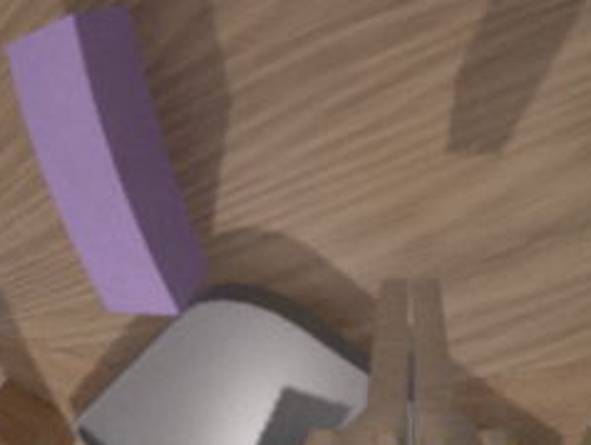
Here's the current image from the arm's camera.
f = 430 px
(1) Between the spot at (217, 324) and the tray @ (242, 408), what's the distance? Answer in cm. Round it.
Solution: 7 cm.
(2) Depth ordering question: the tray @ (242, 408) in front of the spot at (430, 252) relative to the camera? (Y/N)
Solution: N.
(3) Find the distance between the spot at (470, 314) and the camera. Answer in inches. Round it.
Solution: 7 in.
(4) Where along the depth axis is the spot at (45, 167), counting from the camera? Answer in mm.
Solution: 146 mm.
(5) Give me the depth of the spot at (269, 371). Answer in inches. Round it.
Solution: 8 in.
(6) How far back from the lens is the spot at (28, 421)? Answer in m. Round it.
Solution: 0.31 m.
